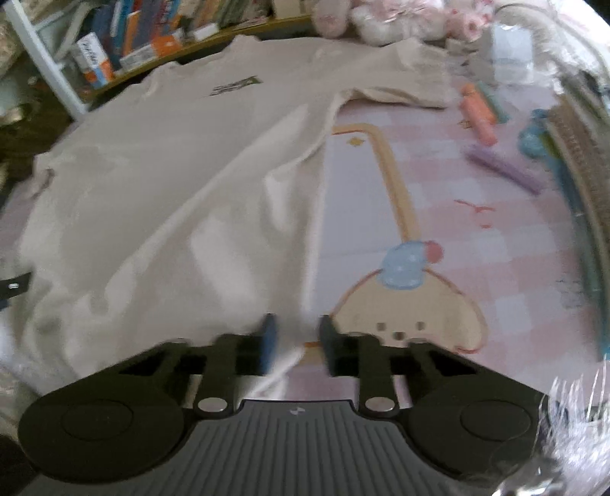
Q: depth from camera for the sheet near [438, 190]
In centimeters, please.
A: roughly 21 centimeters
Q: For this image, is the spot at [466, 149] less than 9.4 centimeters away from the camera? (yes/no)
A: no
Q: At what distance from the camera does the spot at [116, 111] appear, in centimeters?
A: roughly 42 centimeters
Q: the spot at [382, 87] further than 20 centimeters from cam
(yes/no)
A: yes
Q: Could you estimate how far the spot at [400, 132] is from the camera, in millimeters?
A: roughly 245 millimeters
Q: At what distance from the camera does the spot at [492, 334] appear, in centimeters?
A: roughly 15 centimeters
